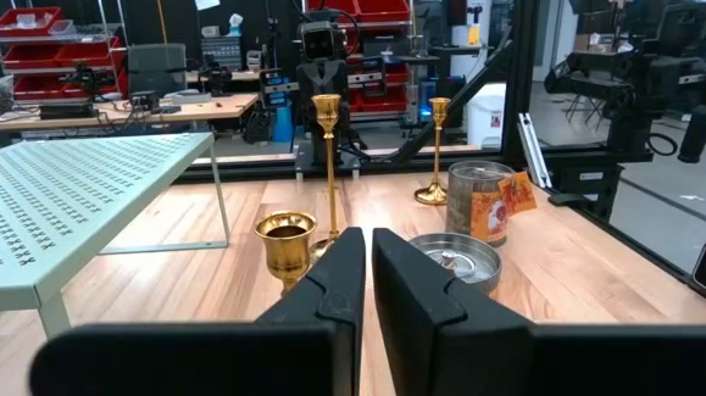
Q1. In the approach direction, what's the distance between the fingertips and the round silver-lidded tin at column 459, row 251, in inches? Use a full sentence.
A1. The approach depth from the fingertips to the round silver-lidded tin at column 459, row 251 is about 7.0 in.

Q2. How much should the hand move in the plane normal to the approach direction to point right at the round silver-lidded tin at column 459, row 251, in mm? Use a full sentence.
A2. The sideways and vertical offset from the gripper's axis to the round silver-lidded tin at column 459, row 251 is 88 mm to the right and 104 mm down.

